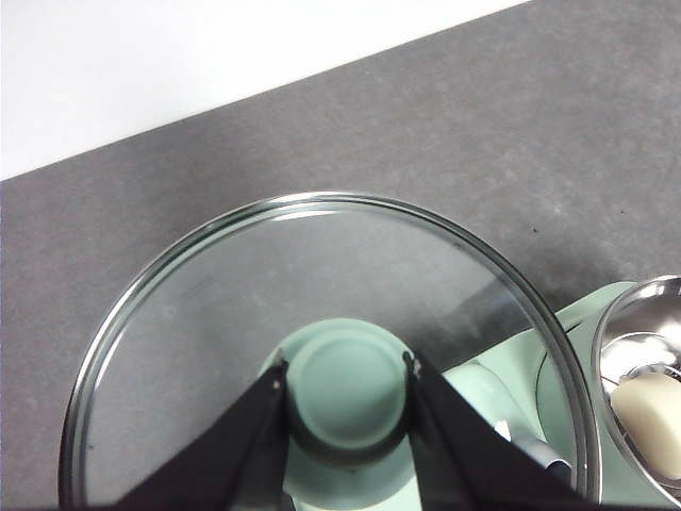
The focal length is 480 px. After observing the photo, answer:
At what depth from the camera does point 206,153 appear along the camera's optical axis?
20.49 inches

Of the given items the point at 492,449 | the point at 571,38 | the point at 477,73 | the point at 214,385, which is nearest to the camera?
the point at 492,449

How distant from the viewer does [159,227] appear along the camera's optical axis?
479 millimetres

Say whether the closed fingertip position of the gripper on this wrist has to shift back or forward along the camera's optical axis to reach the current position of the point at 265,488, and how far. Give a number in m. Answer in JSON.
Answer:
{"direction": "back", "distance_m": 0.027}

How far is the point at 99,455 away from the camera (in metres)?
0.39

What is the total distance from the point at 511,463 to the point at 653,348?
1.182ft

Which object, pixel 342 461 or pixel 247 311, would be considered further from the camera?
pixel 247 311

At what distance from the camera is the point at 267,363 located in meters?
0.41

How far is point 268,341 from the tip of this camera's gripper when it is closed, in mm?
331

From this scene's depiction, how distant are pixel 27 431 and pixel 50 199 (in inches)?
8.74

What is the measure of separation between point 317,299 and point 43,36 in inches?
12.36

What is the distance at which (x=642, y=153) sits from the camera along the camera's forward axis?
1.840 feet

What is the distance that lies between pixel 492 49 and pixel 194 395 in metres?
0.54

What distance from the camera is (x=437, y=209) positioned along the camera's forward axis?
51.2cm

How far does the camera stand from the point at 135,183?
498 millimetres

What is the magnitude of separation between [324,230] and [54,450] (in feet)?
0.96

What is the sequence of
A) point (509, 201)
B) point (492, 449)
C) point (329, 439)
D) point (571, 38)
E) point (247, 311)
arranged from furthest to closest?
point (571, 38) > point (509, 201) > point (247, 311) > point (329, 439) > point (492, 449)

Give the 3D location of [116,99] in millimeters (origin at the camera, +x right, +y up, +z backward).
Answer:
(-227, 153, -475)

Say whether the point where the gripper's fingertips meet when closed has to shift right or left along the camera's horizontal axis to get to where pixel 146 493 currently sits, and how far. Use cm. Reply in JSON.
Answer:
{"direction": "left", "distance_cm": 3.0}

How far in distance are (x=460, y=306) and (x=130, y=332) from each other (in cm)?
34.7

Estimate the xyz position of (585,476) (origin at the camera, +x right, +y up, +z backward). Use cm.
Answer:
(6.9, -6.4, -14.1)

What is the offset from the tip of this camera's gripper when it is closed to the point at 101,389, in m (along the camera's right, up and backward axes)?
(-0.075, -0.010, -0.022)

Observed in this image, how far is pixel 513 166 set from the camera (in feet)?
1.78

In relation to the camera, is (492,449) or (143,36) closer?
(492,449)

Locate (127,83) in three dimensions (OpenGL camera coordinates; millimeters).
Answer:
(-212, 165, -465)

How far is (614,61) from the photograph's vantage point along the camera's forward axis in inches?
24.61

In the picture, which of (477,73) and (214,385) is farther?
(477,73)
